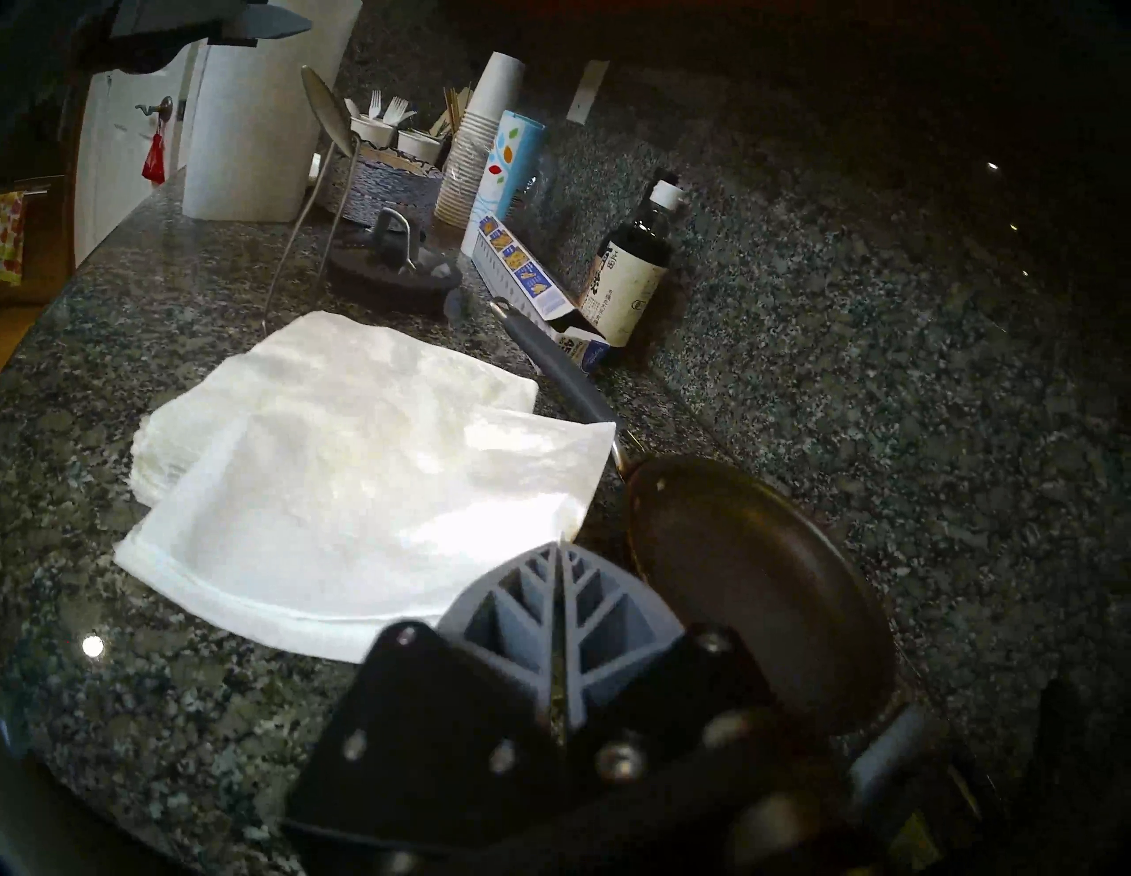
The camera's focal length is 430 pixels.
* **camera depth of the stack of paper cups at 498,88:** 63.6 centimeters.
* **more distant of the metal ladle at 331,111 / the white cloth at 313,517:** The metal ladle.
